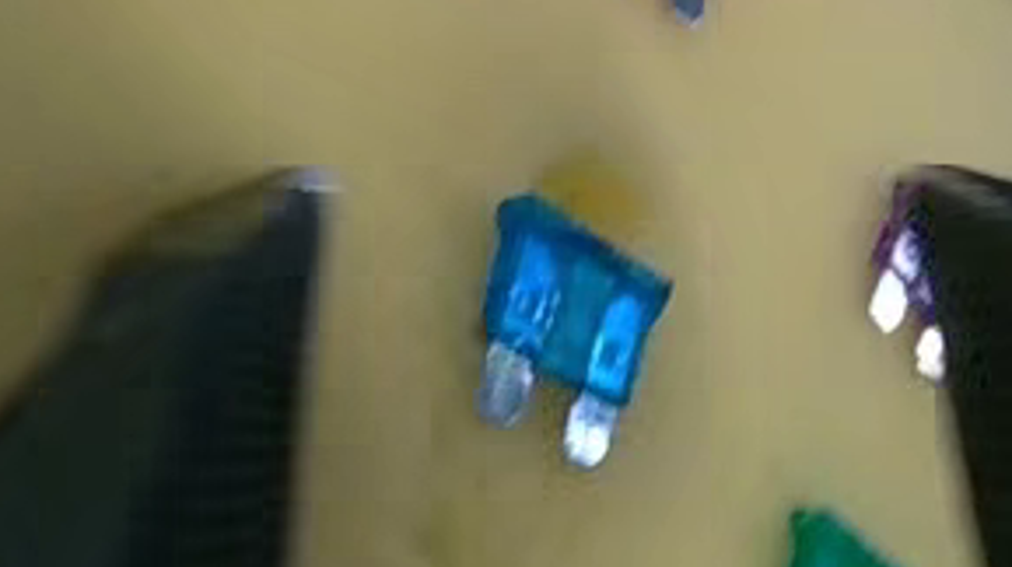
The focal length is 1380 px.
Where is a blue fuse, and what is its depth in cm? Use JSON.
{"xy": [565, 313], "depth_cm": 11.1}
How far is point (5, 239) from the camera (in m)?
0.081
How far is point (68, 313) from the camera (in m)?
0.083
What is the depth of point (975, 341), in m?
0.091
